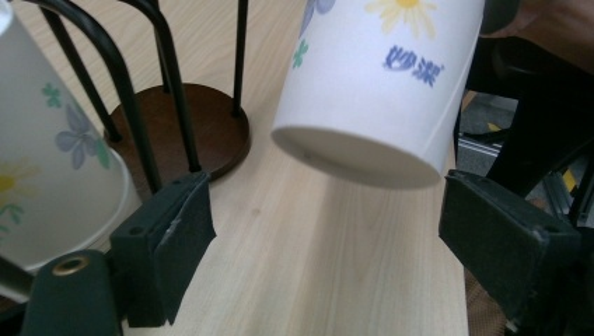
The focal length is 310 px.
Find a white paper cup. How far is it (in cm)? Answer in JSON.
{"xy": [366, 121], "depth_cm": 7.5}
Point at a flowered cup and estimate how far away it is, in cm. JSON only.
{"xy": [69, 198], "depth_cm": 11.2}
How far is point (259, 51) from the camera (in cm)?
34.1
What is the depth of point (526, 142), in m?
0.39
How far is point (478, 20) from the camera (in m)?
0.09
